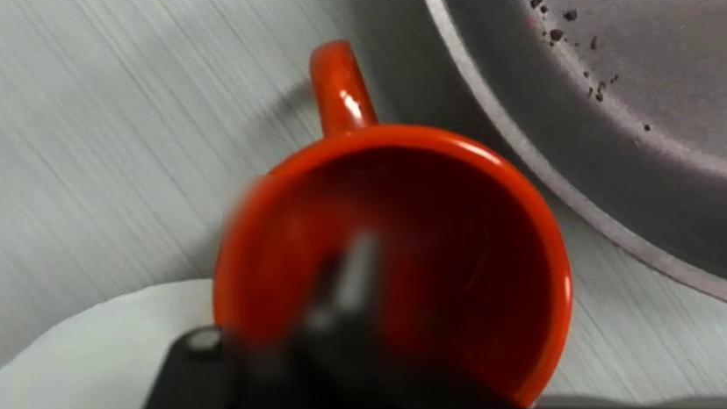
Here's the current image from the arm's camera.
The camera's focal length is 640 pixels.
distance camera to the red mug at pixel [457, 223]	0.204 meters
depth to pixel [220, 259]	0.155 meters
pixel [227, 17] range from camera	0.225 meters
